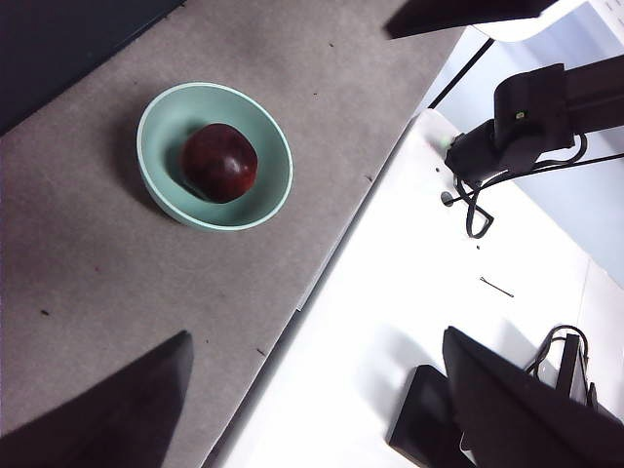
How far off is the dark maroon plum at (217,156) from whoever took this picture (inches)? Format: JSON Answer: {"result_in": 13.3}
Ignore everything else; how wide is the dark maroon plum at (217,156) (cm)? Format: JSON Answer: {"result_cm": 5.9}
